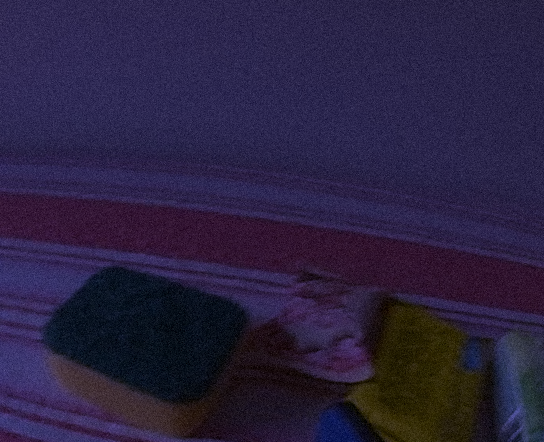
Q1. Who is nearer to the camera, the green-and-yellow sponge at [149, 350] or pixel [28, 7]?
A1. The green-and-yellow sponge at [149, 350]

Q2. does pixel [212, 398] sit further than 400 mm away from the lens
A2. No

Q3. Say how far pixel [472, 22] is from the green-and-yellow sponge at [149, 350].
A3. About 317 mm

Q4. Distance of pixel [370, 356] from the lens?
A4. About 195 mm

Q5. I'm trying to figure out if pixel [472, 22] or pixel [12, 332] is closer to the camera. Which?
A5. Pixel [12, 332]

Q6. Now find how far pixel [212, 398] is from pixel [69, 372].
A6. About 57 mm

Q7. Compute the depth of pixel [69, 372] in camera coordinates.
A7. About 168 mm

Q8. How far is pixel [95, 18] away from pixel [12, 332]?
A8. About 230 mm

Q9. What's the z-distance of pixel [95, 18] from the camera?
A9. About 309 mm

